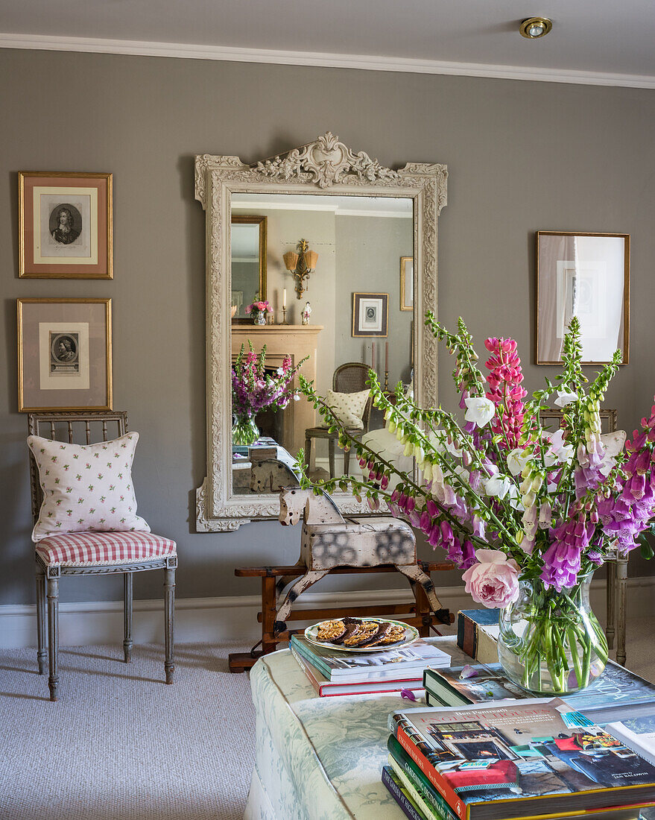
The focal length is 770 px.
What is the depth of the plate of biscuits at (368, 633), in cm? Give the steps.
Edge pixels: (303, 634), (419, 635)
Physical span ≈ 25.4 cm
Apparent span = √((419 - 303)² + (635 - 634)²) = 116 px
Distance = focal length × physical span / apparent span = 770 × 25.4 / 116 = 168.6 cm
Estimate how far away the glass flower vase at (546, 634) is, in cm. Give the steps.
Edge pixels: (538, 579), (538, 693)
Physical span ≈ 20.1 cm
Apparent span = 693 - 579 = 114 px
Distance = focal length × physical span / apparent span = 770 × 20.1 / 114 = 135.8 cm
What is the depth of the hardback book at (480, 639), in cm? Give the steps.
Edge pixels: (481, 608), (481, 663)
Physical span ≈ 12.1 cm
Apparent span = 663 - 608 = 55 px
Distance = focal length × physical span / apparent span = 770 × 12.1 / 55 = 169.4 cm
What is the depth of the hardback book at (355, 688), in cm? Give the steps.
Edge pixels: (293, 657), (422, 686)
Physical span ≈ 26.6 cm
Apparent span = √((422 - 293)² + (686 - 657)²) = 132 px
Distance = focal length × physical span / apparent span = 770 × 26.6 / 132 = 155.2 cm
